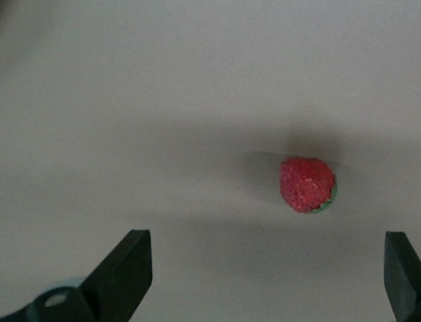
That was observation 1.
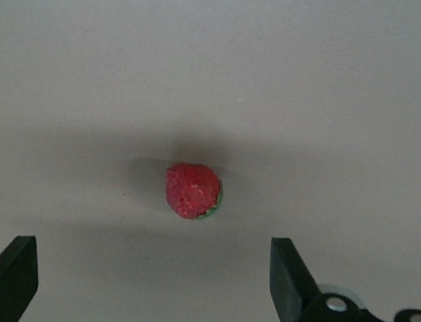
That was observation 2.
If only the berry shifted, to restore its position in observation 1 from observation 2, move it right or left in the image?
Right

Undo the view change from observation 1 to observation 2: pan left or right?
Left

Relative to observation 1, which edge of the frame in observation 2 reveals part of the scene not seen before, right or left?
Right

